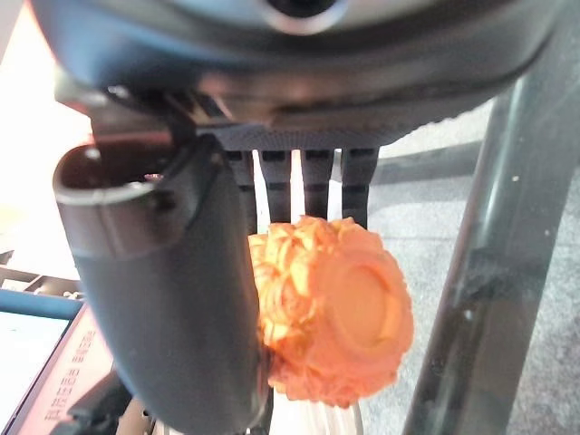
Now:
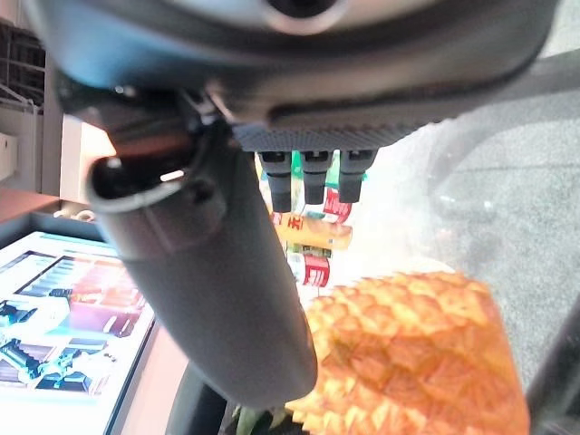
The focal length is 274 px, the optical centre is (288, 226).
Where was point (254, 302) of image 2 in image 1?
on the gripper
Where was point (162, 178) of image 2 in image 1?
moved
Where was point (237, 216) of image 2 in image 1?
on the gripper
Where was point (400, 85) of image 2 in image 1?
on the gripper
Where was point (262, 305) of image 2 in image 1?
on the gripper
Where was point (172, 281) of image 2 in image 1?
on the gripper
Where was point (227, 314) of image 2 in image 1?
on the gripper
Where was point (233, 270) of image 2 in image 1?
on the gripper
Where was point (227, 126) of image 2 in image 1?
on the gripper
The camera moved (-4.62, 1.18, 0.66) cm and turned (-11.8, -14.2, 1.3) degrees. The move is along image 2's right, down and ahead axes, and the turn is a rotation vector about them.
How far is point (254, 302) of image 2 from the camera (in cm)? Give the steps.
In image 1: it moves with the camera, so can't triangulate
Depth by eye ≈ 8.0 cm
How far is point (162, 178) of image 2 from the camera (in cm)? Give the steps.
In image 1: it moved, so can't triangulate
Depth by eye ≈ 5.8 cm
